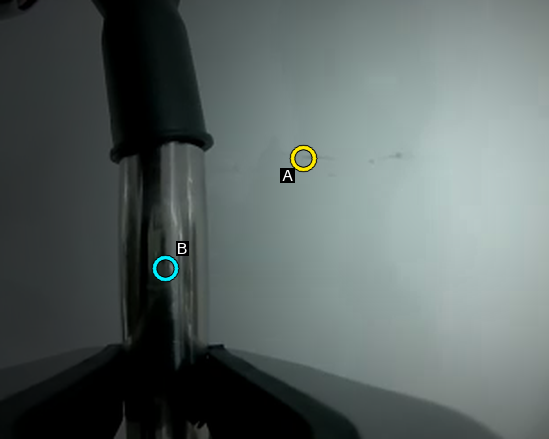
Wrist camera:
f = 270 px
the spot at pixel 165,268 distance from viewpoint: 9.0 centimeters
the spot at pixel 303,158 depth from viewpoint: 38.2 centimeters
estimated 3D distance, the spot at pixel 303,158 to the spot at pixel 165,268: 32.0 centimeters
